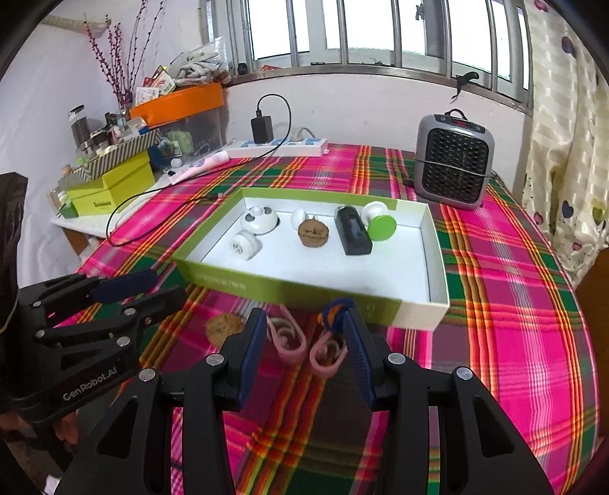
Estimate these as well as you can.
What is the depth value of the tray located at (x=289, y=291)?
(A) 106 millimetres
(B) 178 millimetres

(B)

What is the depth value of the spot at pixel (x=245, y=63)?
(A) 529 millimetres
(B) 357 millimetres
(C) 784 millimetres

(A)

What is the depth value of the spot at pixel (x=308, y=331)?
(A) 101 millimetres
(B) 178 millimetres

(B)

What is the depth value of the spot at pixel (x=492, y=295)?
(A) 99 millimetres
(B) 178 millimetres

(B)

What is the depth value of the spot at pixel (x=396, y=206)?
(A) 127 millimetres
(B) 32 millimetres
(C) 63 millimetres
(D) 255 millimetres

(D)

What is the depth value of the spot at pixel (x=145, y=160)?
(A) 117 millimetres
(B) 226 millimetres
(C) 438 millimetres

(C)

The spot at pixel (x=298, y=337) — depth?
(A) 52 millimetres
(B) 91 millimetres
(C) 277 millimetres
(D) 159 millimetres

(D)

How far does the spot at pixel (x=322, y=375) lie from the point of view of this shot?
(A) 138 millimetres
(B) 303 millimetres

(A)

